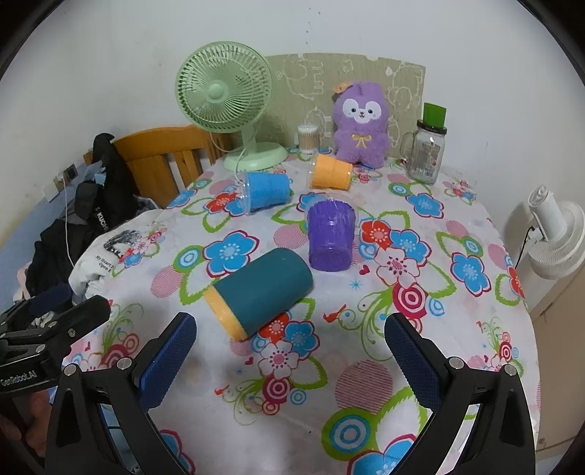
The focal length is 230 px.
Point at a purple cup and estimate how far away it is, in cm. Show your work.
Position in the image: (329, 218)
Edges: (326, 271), (332, 199)
Size in the image = sqrt((332 - 326)^2 + (271 - 199)^2) = 72 px
True size: about 9.1 cm
Distance = focal length * true size / size in the image = 230 * 9.1 / 72 = 29.1 cm
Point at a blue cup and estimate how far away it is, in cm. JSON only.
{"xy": [263, 190], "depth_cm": 35.8}
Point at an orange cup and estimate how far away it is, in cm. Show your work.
Position in the image: (329, 172)
Edges: (310, 170), (351, 176)
Size in the image = sqrt((351 - 310)^2 + (176 - 170)^2) = 41 px
True size: about 7.6 cm
Distance = focal length * true size / size in the image = 230 * 7.6 / 41 = 42.6 cm
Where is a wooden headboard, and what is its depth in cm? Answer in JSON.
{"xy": [151, 154], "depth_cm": 69.8}
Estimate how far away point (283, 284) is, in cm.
22.5
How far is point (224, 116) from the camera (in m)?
0.394
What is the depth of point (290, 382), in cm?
19.3
